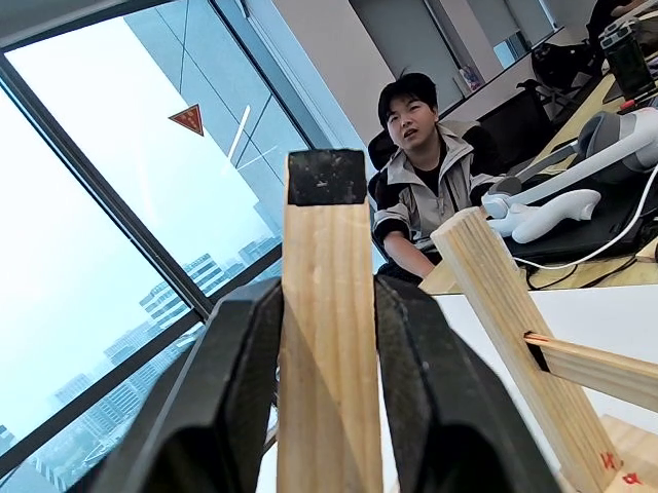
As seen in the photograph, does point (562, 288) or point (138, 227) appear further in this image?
point (138, 227)

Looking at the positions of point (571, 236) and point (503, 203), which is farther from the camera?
point (503, 203)

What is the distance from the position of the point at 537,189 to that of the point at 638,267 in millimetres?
211

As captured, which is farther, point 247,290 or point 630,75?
point 630,75

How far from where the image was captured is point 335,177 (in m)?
0.105

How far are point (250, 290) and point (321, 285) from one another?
2.1cm

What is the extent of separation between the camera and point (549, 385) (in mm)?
215

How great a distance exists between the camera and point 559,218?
20.04 inches

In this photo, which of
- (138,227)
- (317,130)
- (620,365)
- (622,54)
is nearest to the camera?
(620,365)

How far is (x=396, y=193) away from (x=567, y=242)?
2.422ft

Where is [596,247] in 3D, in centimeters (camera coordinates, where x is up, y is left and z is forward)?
(2.6, -38.0, 44.4)

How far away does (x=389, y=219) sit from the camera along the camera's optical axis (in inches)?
45.08

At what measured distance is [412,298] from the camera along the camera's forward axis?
0.080 m

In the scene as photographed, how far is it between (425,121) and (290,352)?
1114mm

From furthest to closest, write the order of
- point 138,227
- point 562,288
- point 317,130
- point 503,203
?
1. point 317,130
2. point 138,227
3. point 503,203
4. point 562,288

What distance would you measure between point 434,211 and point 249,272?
35.65 inches

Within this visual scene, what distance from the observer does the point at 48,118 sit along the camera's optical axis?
1350 mm

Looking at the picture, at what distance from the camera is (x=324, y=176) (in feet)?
0.345

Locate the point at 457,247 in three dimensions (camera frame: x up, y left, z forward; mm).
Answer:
(13, -89, 217)

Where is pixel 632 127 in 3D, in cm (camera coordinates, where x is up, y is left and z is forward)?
(21.7, -47.9, 48.6)

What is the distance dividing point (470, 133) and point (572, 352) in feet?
3.491

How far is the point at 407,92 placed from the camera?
1.025 metres

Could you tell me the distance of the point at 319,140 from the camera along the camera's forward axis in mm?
1804
